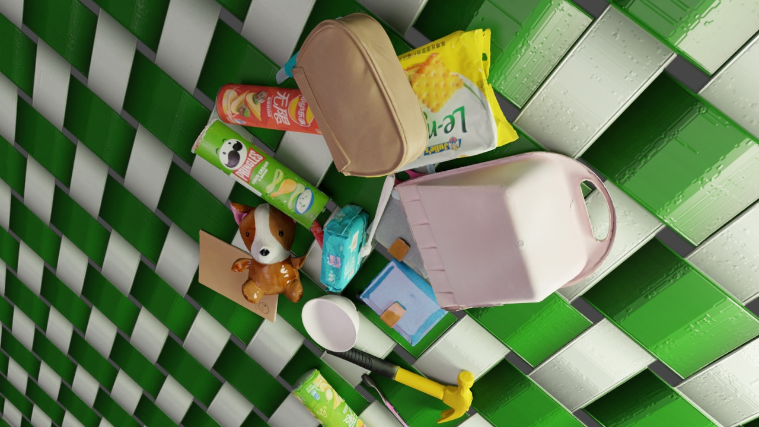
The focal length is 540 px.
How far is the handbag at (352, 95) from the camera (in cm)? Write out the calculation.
Edge pixels: (324, 20), (396, 171)
Actual size ~ 22.0 cm
Size in the image = sqrt((396 - 324)**2 + (171 - 20)**2) = 167 px
Distance = focal length * actual size / size in the image = 540 * 22.0 / 167 = 71.1 cm
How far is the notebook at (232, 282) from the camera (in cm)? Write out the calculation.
Edge pixels: (200, 230), (273, 321)
Actual size ~ 24.9 cm
Size in the image = sqrt((273 - 200)**2 + (321 - 230)**2) = 117 px
Distance = focal length * actual size / size in the image = 540 * 24.9 / 117 = 114.9 cm
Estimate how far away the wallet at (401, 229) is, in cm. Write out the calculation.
Edge pixels: (393, 190), (425, 279)
Actual size ~ 15.6 cm
Size in the image = sqrt((425 - 393)**2 + (279 - 190)**2) = 95 px
Distance = focal length * actual size / size in the image = 540 * 15.6 / 95 = 88.7 cm
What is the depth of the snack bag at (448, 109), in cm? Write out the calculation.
Edge pixels: (457, 31), (457, 158)
Actual size ~ 17.9 cm
Size in the image = 158 - 31 = 127 px
Distance = focal length * actual size / size in the image = 540 * 17.9 / 127 = 76.1 cm
